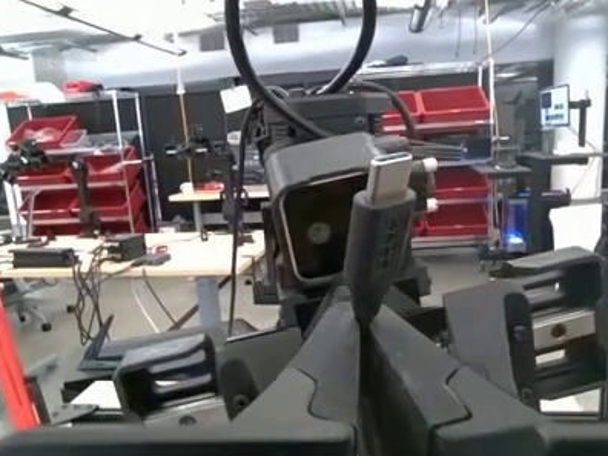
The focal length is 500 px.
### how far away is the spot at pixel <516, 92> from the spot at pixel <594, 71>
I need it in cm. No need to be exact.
67 cm

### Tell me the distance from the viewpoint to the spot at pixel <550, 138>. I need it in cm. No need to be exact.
371 cm

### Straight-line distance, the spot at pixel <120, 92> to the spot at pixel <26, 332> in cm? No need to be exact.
242 cm

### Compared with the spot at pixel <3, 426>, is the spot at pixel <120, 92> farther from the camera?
yes

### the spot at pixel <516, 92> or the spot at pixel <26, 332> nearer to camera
the spot at pixel <26, 332>

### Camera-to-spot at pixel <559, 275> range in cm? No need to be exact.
18 cm

